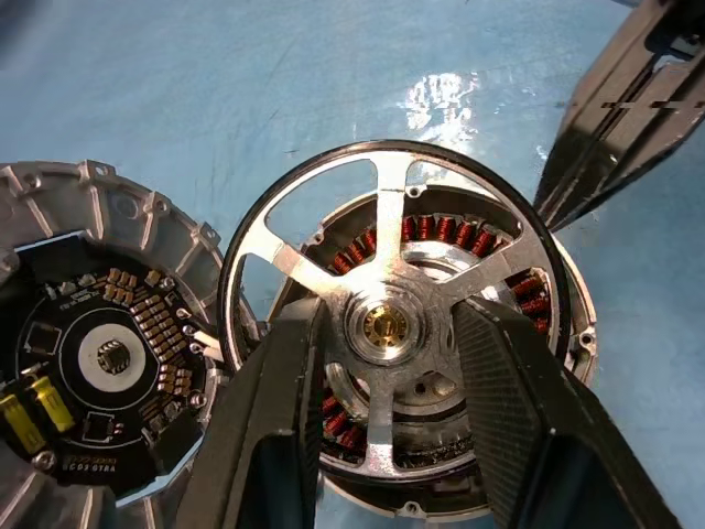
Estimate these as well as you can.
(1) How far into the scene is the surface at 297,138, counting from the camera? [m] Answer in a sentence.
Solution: The surface at 297,138 sits 0.24 m from the camera.
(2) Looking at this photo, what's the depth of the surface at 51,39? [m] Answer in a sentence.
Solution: The range from the camera to the surface at 51,39 is 0.40 m.
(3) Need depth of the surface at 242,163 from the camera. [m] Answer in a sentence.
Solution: In camera coordinates, the surface at 242,163 has a depth of 0.24 m.
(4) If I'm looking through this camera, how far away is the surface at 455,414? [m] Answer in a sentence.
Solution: By my estimate, the surface at 455,414 is 0.12 m from the camera.
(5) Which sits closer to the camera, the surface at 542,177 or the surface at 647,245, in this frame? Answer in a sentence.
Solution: Comparing the surface at 542,177 and the surface at 647,245, the smaller distance from the camera belongs to the surface at 542,177.
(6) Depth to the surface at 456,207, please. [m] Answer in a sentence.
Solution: From where the picture was taken, the surface at 456,207 is about 0.14 m away.
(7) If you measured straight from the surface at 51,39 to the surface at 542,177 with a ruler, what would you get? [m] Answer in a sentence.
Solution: A straight line from the surface at 51,39 to the surface at 542,177 would be 0.48 m long.
